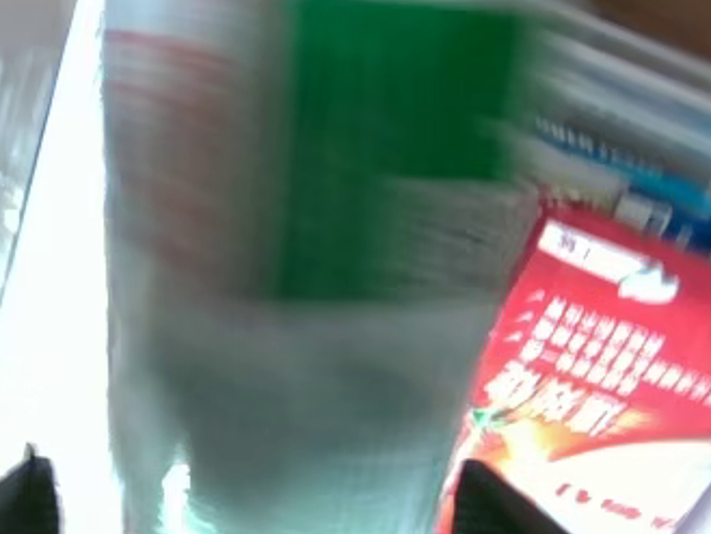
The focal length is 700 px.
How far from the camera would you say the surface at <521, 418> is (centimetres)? ~15.9 cm.
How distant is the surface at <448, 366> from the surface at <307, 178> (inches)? ~1.9 in.
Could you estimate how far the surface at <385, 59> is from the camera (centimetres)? ~12.8 cm.
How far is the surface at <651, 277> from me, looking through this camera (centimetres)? ~15.3 cm.
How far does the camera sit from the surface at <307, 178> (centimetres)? ~12.8 cm.
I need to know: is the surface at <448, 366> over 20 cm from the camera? No.
